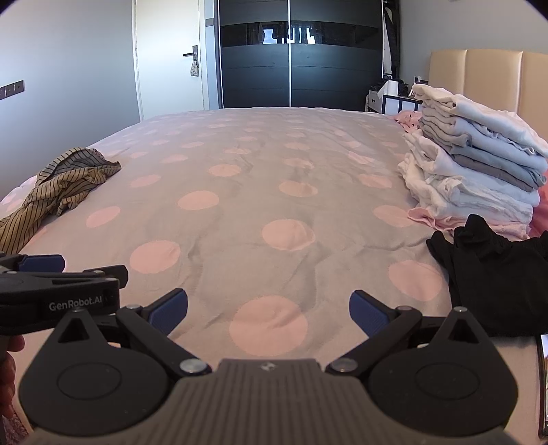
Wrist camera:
Estimate the distance from the camera to the point at (211, 261). Use inches.
Answer:
11.9
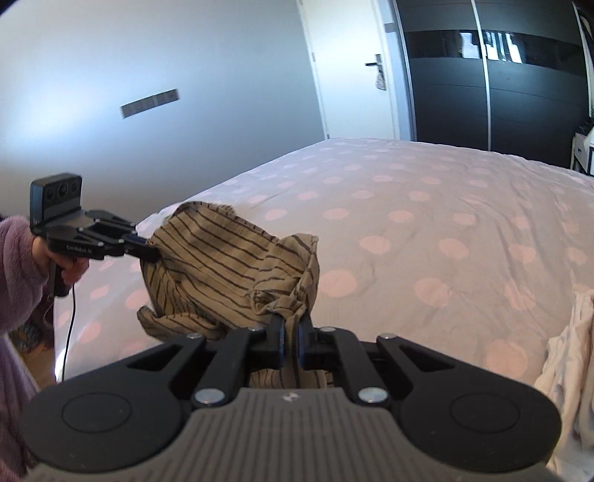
Estimate the distance from the camera to the point at (213, 131). Use inches.
Answer:
76.2
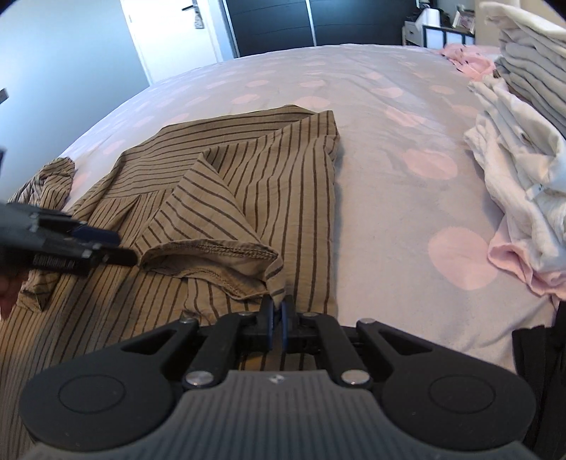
Estimate the distance from the camera to the point at (457, 120). Use inches.
Answer:
13.8
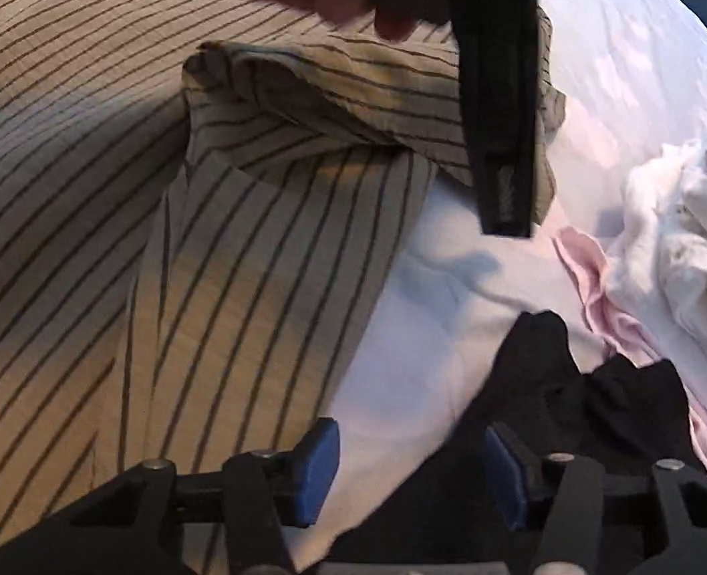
Estimate the distance from the camera to the point at (369, 427). Use inches.
Answer:
7.7
